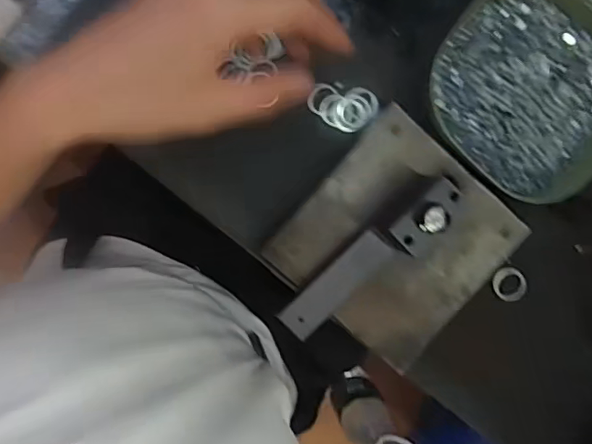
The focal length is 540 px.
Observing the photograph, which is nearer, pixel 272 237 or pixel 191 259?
pixel 272 237

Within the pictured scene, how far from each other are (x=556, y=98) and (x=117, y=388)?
0.39 metres

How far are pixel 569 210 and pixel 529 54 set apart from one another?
0.13 meters

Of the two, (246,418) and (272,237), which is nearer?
(246,418)

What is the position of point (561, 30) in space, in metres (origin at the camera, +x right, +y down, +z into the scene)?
(0.198, -0.146, 0.439)

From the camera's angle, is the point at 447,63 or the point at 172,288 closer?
the point at 447,63

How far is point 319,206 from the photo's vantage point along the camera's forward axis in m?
0.42

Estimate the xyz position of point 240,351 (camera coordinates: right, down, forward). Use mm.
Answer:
(-49, 109, 462)

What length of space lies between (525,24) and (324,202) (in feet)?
0.67

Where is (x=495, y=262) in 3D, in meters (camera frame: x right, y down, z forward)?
(0.152, 0.030, 0.450)

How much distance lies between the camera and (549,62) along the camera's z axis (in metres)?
0.44

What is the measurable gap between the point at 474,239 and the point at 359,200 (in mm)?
96

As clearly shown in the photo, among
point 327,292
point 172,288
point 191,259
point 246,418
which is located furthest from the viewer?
point 191,259

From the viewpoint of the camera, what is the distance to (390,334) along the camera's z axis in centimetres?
44.3

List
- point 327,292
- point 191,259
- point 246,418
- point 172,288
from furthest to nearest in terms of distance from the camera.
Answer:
point 191,259, point 172,288, point 327,292, point 246,418

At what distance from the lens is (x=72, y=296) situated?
0.42 metres

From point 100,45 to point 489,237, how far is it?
1.063 feet

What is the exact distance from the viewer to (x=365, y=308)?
433 millimetres

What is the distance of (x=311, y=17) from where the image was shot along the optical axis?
0.28m

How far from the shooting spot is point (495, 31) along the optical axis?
1.409 feet

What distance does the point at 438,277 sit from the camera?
0.44 m

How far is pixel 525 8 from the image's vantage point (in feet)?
1.41

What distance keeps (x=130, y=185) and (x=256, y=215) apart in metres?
0.20
